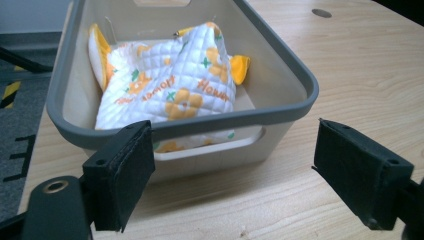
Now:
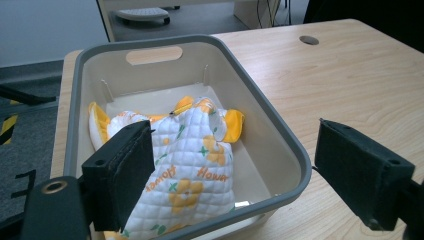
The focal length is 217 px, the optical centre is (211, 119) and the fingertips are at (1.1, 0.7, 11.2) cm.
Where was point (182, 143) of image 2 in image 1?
[184, 55]
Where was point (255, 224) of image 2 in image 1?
[254, 154]
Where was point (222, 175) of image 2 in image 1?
[223, 93]
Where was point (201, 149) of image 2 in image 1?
[203, 60]
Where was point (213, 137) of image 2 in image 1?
[217, 50]
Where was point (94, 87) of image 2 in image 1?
[97, 16]
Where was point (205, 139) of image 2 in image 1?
[208, 51]
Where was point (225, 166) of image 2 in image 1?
[227, 86]
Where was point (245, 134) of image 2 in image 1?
[249, 81]
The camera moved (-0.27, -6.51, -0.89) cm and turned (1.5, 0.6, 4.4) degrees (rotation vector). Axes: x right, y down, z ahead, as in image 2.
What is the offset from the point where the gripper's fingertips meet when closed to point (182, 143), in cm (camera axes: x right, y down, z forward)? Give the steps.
Match in image 1: (184, 55)
Lens distortion: small
Corrected for the turn = (184, 55) rotated by (-1.5, -0.6, -4.4) degrees = (177, 63)
Shift in y = 63 - 143 = -80 px
Pixels from centre = 63 - 119 = -56 px
Depth = (focal length × move down - pixels from centre × move ahead) / shift = (217 × (-6.51) - (-56) × (-0.89)) / (-80) = (-1412.67 - 49.84) / (-80) = -1462.51 / (-80) = 18.3 cm
Right of the camera = (x - centre x) × depth / focal length = (182 - 211) × 18.3 / 217 = -2.4 cm
Down from the camera = (y - centre y) × depth / focal length = (143 - 119) × 18.3 / 217 = 2.0 cm
Offset = (right, down, depth) - fingertips = (-2.4, 2.0, 18.3) - (1.1, 0.7, 11.2) = (-3.5, 1.3, 7.1) cm
Between the fingers? no
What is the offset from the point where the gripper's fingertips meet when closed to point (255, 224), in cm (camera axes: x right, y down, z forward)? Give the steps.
Match in image 1: (254, 154)
Lens distortion: small
Corrected for the turn = (254, 154) rotated by (-1.5, -0.6, -4.4) degrees = (255, 156)
Shift in y = 156 - 224 = -68 px
Pixels from centre = 156 - 119 = 37 px
Depth = (focal length × move down - pixels from centre × move ahead) / shift = (217 × (-6.51) - 37 × (-0.89)) / (-68) = (-1412.67 - (-32.93)) / (-68) = -1379.74 / (-68) = 20.3 cm
Right of the camera = (x - centre x) × depth / focal length = (255 - 211) × 20.3 / 217 = 4.1 cm
Down from the camera = (y - centre y) × depth / focal length = (224 - 119) × 20.3 / 217 = 9.8 cm
Offset = (right, down, depth) - fingertips = (4.1, 9.8, 20.3) - (1.1, 0.7, 11.2) = (3.0, 9.1, 9.1) cm
Between the fingers? no
